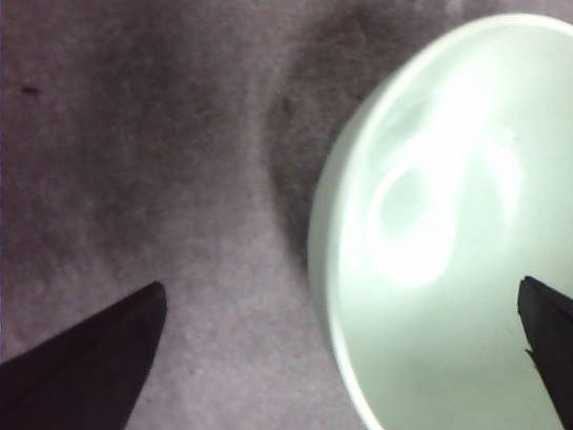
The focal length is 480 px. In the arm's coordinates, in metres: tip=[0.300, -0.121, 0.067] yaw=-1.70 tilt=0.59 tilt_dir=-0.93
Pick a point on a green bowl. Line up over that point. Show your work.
Green bowl: pixel (506, 159)
Going straight down, the gripper lands at: (287, 268)
Gap right in the image ≈ 0.089 m
Gap up in the image ≈ 0.040 m
Image right, in the arm's axes = (cos(yaw), sin(yaw)) = (cos(-1.70), sin(-1.70)) = (-0.129, -0.992)
Image up, in the arm's axes = (-sin(yaw), cos(yaw)) = (0.992, -0.129)
Move = gap right × image right + gap up × image up = 0.089 × (-0.129, -0.992) + 0.040 × (0.992, -0.129) = (0.028, -0.093) m
Goal = tip + move = (0.300, -0.121) + (0.028, -0.093) = (0.328, -0.214) m
Length of the move = √(0.028² + (-0.093)²) = 0.097 m
Lined up before the move (within 0.02 m)? 0.097 ≥ 0.02, so no
